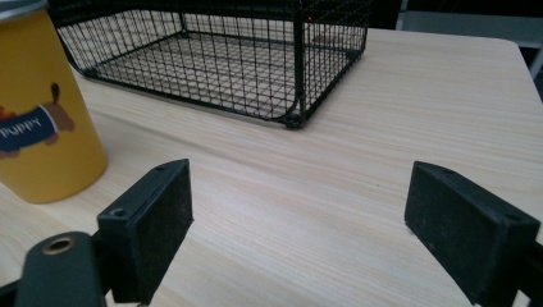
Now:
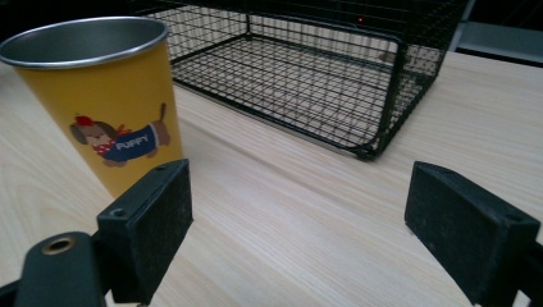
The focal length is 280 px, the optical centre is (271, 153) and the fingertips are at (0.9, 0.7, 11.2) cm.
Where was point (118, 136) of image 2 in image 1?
[1, 120]
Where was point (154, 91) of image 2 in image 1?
[40, 70]
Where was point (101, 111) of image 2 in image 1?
out of view
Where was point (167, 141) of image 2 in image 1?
[69, 126]
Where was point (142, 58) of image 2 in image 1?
[16, 29]
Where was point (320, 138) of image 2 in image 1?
[247, 114]
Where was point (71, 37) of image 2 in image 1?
out of view
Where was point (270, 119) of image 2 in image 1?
[199, 104]
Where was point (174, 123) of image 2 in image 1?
[81, 110]
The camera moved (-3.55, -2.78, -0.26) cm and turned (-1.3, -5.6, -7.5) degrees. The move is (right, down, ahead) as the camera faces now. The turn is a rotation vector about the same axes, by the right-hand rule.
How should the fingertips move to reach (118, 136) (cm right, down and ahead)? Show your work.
Same point in image 1: (1, 120)
Lens distortion: small
Corrected for the turn = (1, 120) rotated by (1.3, 5.6, 7.5) degrees = (55, 86)
Shift in x = 55 - 118 = -63 px
Pixels from centre = 55 - 271 = -216 px
Depth = (focal length · move right - pixels from centre · move ahead) / shift = (280 · (-3.55) - (-216) · (-0.26)) / (-63) = (-994 - 56.16) / (-63) = -1050.16 / (-63) = 16.7 cm
Right of the camera = (x - centre x) · depth / focal length = (118 - 271) · 16.7 / 280 = -9.1 cm
Down from the camera = (y - centre y) · depth / focal length = (136 - 153) · 16.7 / 280 = -1.0 cm
Offset = (right, down, depth) - fingertips = (-9.1, -1.0, 16.7) - (0.9, 0.7, 11.2) = (-10.0, -1.7, 5.5) cm
Would the fingertips close on that exact spot? no
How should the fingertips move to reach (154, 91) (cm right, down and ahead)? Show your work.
Same point in image 1: (40, 70)
Lens distortion: small
Corrected for the turn = (40, 70) rotated by (1.3, 5.6, 7.5) degrees = (93, 43)
Shift in x = 93 - 154 = -61 px
Pixels from centre = 93 - 271 = -178 px
Depth = (focal length · move right - pixels from centre · move ahead) / shift = (280 · (-3.55) - (-178) · (-0.26)) / (-61) = (-994 - 46.28) / (-61) = -1040.28 / (-61) = 17.1 cm
Right of the camera = (x - centre x) · depth / focal length = (154 - 271) · 17.1 / 280 = -7.1 cm
Down from the camera = (y - centre y) · depth / focal length = (91 - 153) · 17.1 / 280 = -3.8 cm
Offset = (right, down, depth) - fingertips = (-7.1, -3.8, 17.1) - (0.9, 0.7, 11.2) = (-8.0, -4.5, 5.9) cm
Would the fingertips close on that exact spot? no
